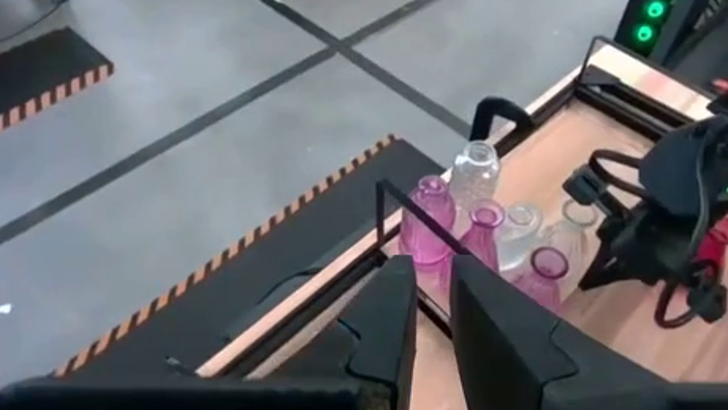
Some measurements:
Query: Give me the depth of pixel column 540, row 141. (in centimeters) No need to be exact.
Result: 75
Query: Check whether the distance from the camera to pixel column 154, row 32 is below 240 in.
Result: yes
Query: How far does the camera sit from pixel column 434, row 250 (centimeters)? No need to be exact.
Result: 60
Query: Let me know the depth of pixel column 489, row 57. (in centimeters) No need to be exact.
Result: 238
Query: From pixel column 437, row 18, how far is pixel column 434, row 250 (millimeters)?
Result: 2242
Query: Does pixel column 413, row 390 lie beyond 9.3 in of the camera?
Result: yes
